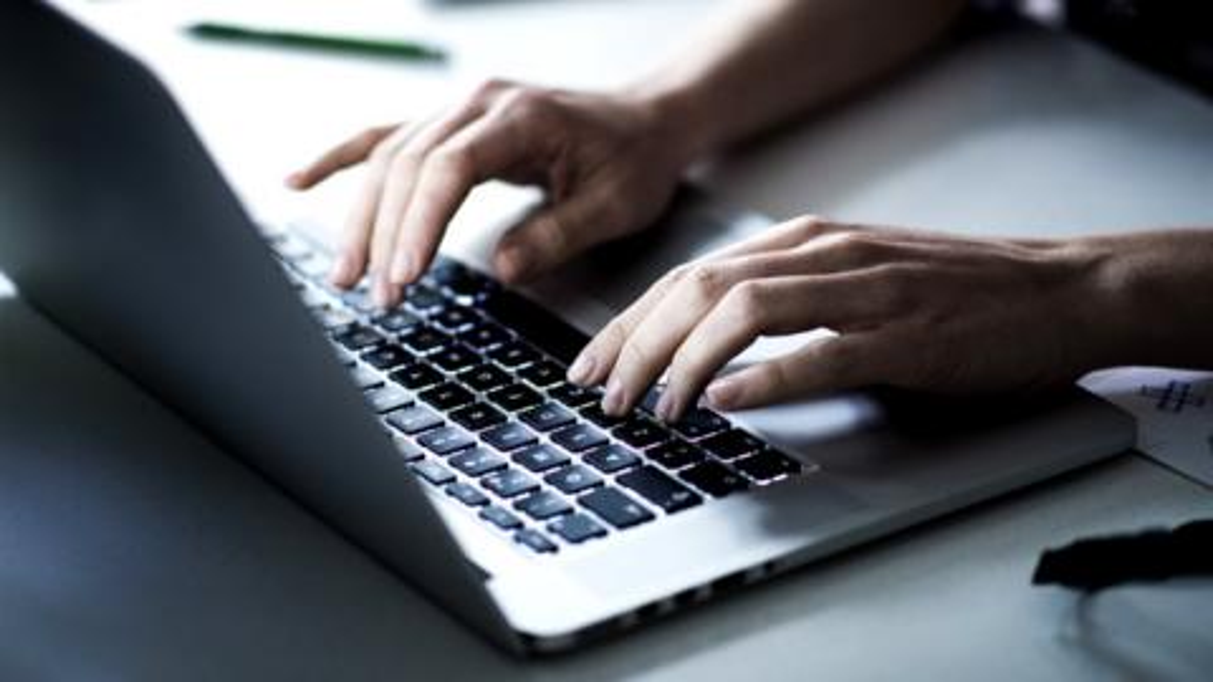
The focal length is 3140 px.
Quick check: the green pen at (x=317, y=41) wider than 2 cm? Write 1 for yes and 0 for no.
0

